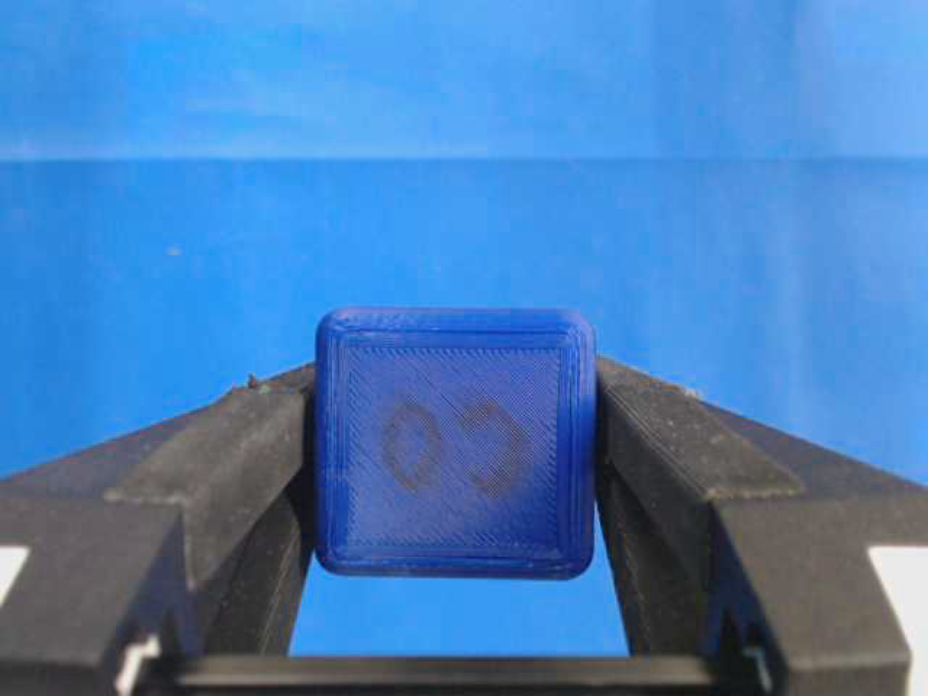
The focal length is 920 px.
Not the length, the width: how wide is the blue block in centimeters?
4.1 cm

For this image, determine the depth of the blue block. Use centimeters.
13.6 cm

